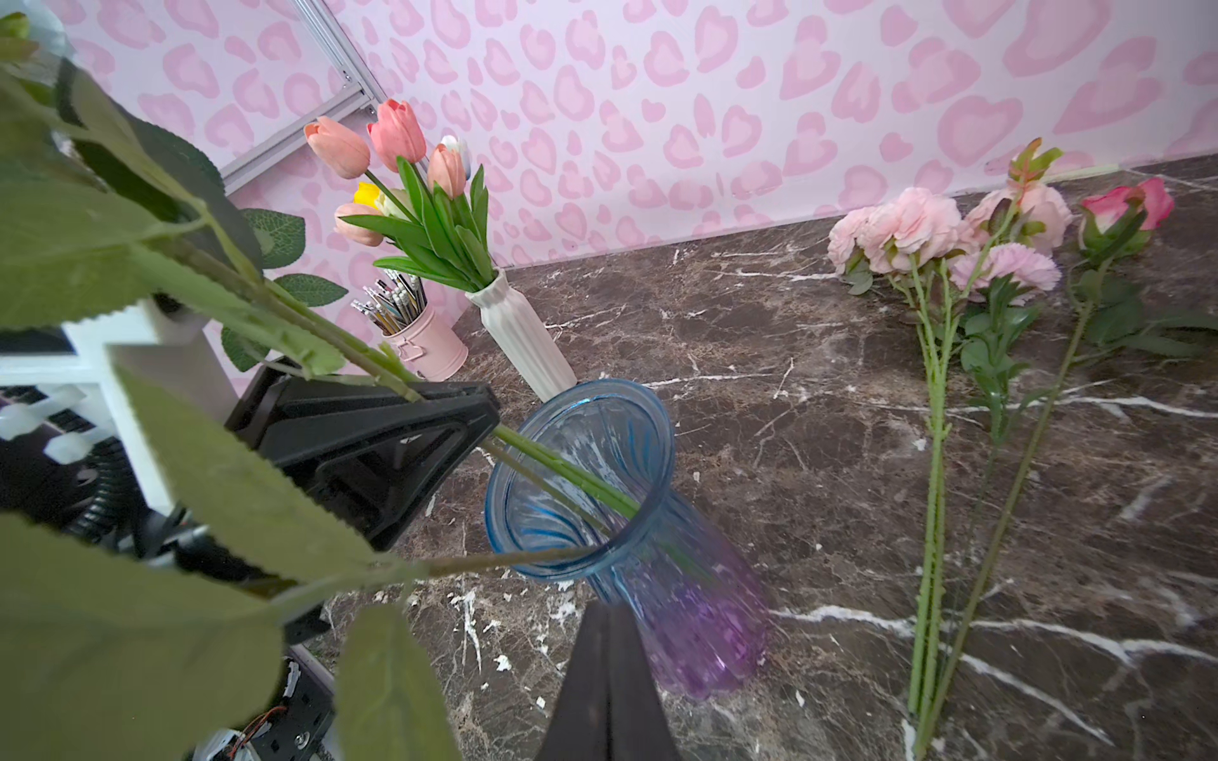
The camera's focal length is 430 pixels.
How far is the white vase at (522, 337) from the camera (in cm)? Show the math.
Actual size ~ 5.9 cm
Opposite edges: (503, 351), (543, 323)
Size in pixels = sqrt((543 - 503)**2 + (351 - 323)**2) = 49 px
Depth = focal length * actual size / size in pixels = 430 * 5.9 / 49 = 51.8 cm
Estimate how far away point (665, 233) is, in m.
0.774
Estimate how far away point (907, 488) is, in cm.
34.0
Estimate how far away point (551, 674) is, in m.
0.368
